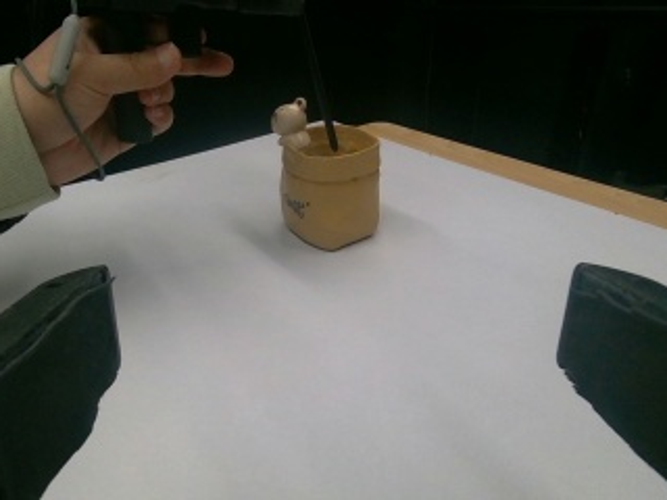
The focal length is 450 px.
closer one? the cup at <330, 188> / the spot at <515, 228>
the cup at <330, 188>

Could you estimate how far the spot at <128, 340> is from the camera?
10.6 in

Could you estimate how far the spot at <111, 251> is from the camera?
14.2 in

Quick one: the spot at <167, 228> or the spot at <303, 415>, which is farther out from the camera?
the spot at <167, 228>

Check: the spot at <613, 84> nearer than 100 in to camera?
yep

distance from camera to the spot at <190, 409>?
8.9 in

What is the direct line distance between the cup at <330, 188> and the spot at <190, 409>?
6.9 in

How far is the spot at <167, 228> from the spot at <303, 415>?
9.3 in

